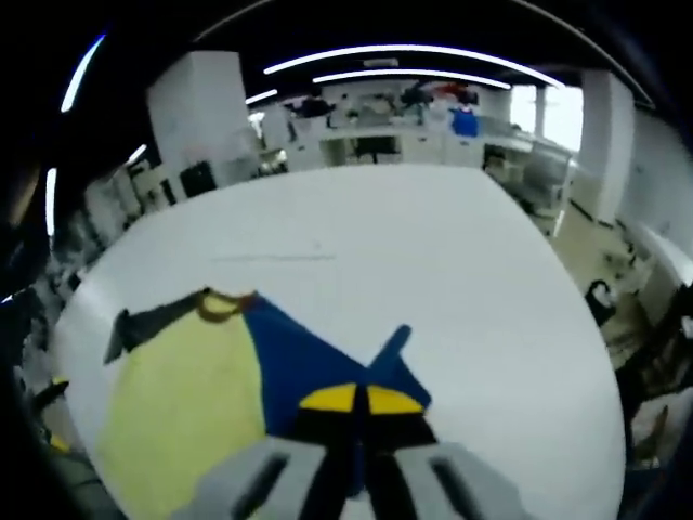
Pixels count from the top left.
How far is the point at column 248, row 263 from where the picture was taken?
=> 41.0 cm.
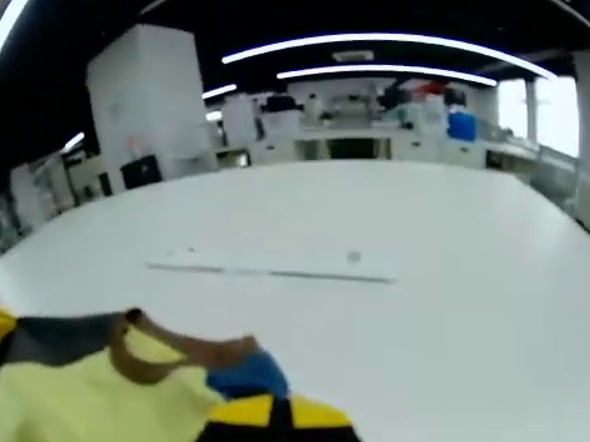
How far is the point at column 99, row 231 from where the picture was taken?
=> 50.5 cm.
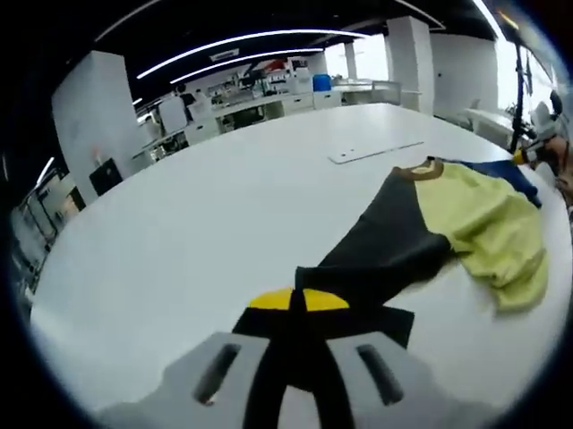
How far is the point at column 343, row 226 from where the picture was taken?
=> 23.2 cm.
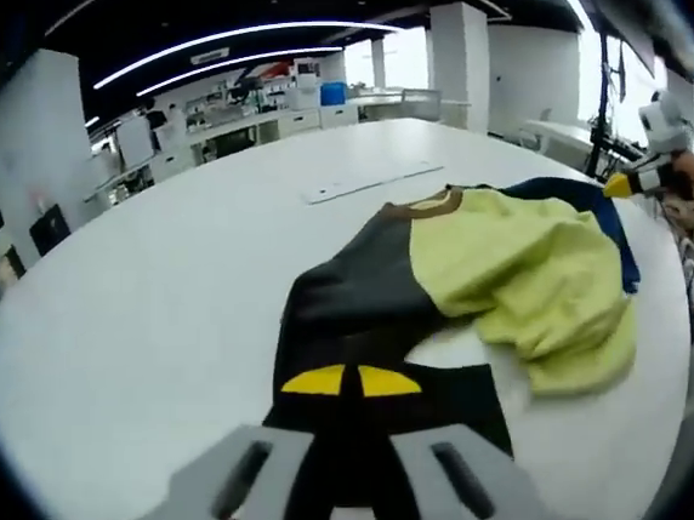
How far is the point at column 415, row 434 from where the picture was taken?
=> 6.2 cm.
